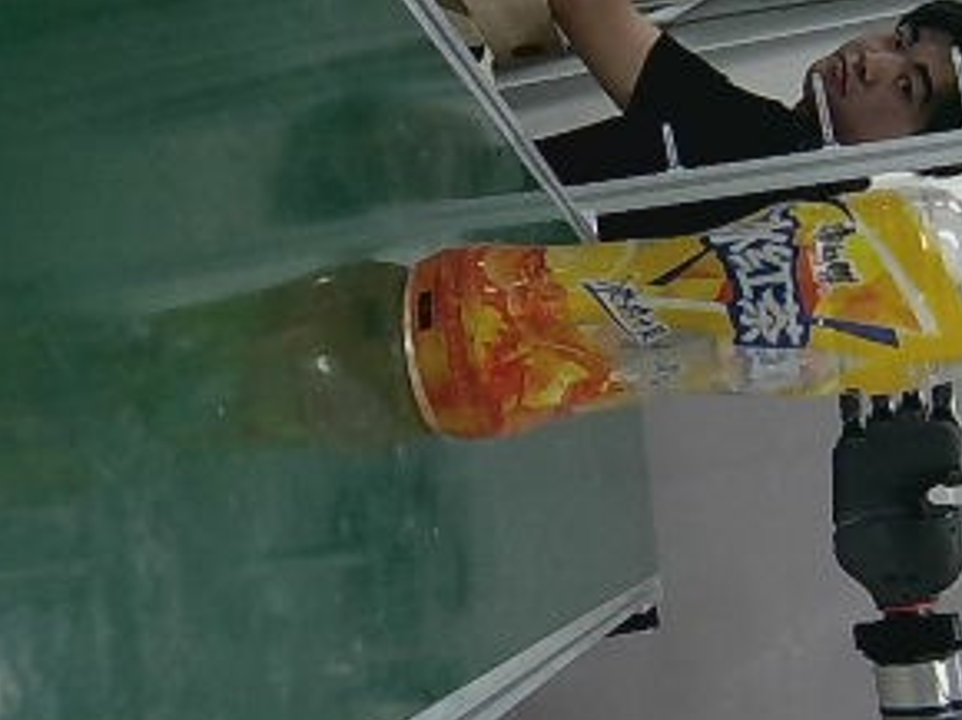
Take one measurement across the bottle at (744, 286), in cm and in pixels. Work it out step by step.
True size ≈ 5.8 cm
Endpoints: (738, 225), (757, 393)
Size in pixels = √((757 - 738)² + (393 - 225)²) = 169 px
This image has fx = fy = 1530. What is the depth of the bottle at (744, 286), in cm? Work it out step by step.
Distance from the camera = focal length × true size / size in pixels = 1530 × 5.8 / 169 = 52.5 cm
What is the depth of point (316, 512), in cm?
38.2
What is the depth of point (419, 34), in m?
0.563
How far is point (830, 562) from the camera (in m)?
1.602
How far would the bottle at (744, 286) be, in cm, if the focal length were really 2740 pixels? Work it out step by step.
Distance from the camera = focal length × true size / size in pixels = 2740 × 5.8 / 169 = 94.0 cm
